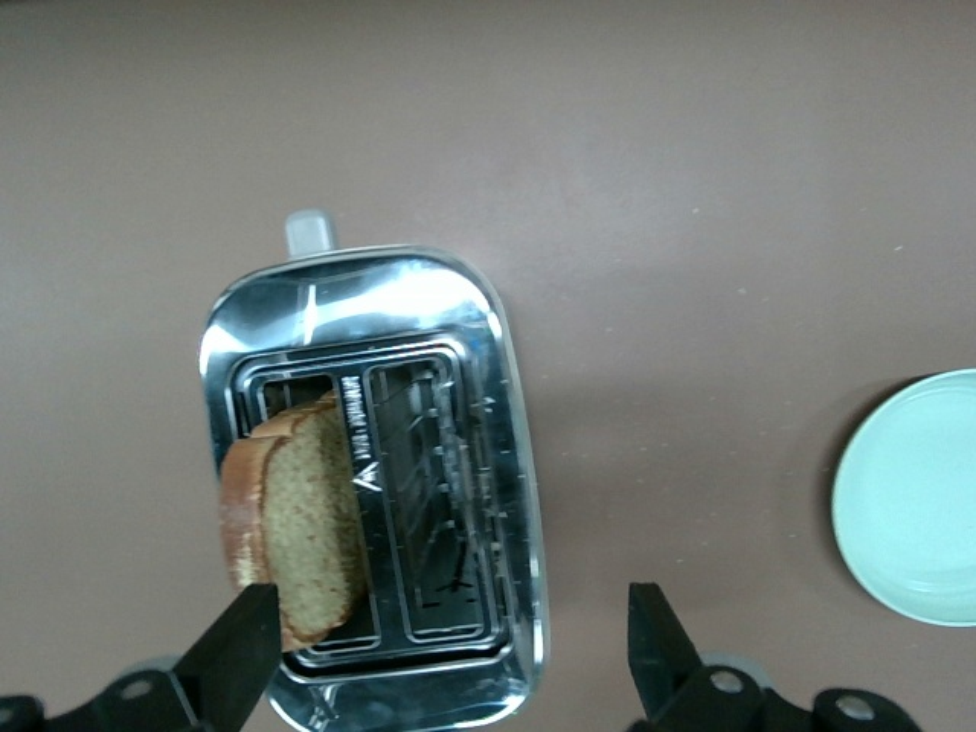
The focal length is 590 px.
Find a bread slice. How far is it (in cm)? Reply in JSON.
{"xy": [290, 507], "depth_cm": 26.3}
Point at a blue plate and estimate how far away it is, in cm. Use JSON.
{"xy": [906, 476], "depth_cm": 45.5}
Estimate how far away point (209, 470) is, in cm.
47.4
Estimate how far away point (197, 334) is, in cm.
46.3
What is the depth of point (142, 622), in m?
0.488
